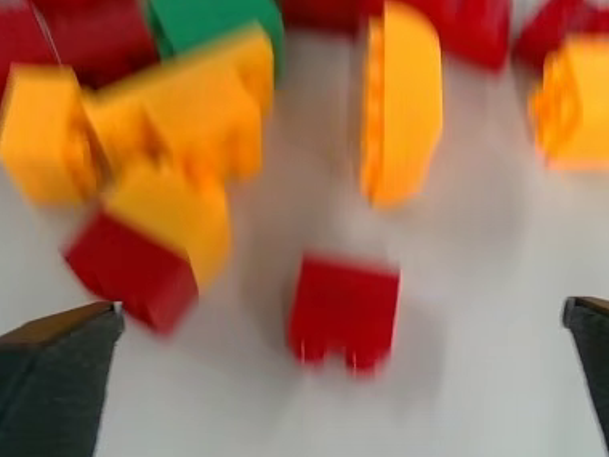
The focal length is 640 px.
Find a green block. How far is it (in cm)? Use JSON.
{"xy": [212, 4], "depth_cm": 19.5}
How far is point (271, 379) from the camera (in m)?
0.175
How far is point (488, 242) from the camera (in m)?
0.196
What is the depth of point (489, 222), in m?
0.199
